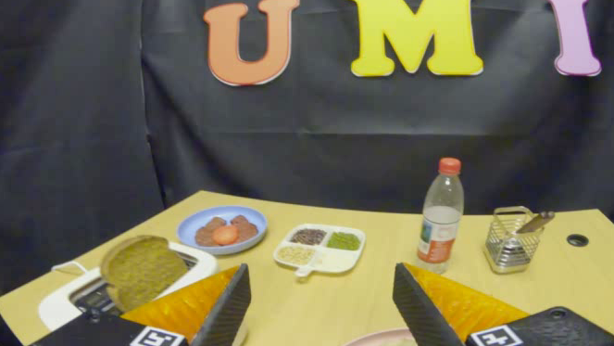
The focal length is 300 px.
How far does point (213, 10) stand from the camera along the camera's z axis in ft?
2.68

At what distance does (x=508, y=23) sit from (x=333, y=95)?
1.851ft

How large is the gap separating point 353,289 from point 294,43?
0.74 m

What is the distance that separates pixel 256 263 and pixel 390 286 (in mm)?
253

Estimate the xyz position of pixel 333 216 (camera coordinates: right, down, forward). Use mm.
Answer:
(64, 124, 728)

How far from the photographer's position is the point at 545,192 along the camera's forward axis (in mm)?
696

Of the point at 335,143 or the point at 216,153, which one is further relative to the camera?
the point at 216,153

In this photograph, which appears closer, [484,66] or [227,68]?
[484,66]

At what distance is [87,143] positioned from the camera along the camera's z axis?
0.78 meters

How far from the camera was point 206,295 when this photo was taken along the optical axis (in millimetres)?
118

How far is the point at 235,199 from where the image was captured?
2.812 ft

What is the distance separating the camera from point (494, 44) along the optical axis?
0.61 meters

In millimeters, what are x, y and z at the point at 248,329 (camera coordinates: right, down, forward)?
(-90, 267, 375)

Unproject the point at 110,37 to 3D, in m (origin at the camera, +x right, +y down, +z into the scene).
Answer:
(-0.704, -0.502, 0.762)

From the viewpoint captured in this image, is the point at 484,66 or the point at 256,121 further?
the point at 256,121

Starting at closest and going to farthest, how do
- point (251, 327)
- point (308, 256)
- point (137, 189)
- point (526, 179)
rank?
point (251, 327) → point (308, 256) → point (526, 179) → point (137, 189)

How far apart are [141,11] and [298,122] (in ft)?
2.62

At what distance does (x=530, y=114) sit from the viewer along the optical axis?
63.7cm

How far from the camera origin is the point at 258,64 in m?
0.84

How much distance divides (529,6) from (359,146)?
697 mm

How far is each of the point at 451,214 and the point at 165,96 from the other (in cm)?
97.8

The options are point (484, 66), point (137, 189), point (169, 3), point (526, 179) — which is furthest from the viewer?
point (137, 189)

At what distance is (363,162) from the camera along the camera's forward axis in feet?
2.75
